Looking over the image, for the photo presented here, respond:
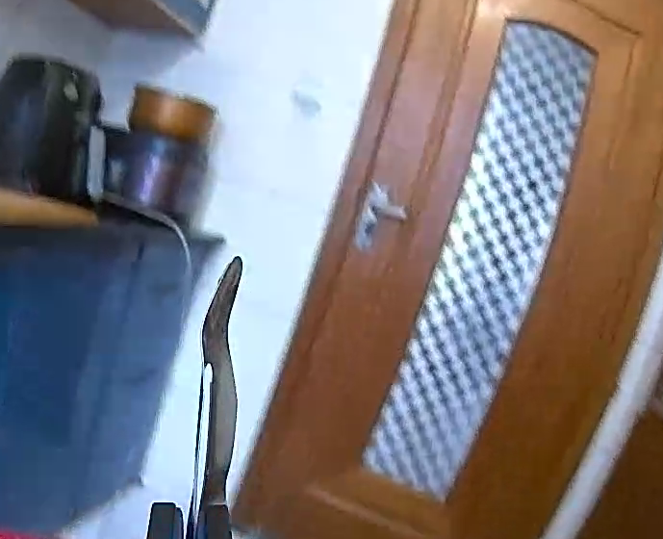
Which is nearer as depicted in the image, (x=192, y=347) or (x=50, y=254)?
(x=50, y=254)

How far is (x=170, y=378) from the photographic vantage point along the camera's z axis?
1.61m

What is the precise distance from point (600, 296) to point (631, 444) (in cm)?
37.8

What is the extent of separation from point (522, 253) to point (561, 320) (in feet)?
0.65

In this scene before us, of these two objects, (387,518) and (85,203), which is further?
(387,518)

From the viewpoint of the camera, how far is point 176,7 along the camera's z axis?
1.38 m

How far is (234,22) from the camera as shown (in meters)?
1.58

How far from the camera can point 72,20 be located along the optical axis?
142.6 cm

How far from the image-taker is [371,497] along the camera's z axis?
5.056 feet

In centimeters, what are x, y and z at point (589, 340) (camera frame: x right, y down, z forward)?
(68.2, 15.6, 145.0)

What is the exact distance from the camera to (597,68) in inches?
56.67

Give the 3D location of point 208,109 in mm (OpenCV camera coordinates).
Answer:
(-292, -408, 1440)

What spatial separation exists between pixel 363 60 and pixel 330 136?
0.23m

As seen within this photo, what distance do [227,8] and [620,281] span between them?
1.28 meters

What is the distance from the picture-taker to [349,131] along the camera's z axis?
5.057 ft

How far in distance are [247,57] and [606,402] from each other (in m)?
1.32

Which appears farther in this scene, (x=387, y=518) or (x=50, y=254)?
(x=387, y=518)

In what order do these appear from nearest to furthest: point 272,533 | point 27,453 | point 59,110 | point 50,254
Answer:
point 50,254 < point 27,453 < point 59,110 < point 272,533

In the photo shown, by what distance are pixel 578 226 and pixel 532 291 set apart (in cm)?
21.1

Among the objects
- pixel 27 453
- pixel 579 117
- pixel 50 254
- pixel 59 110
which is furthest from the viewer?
pixel 579 117

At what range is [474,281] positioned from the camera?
1.51 m

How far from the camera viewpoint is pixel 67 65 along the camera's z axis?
3.514 feet

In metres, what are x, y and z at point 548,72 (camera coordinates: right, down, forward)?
(0.599, -0.534, 1.467)
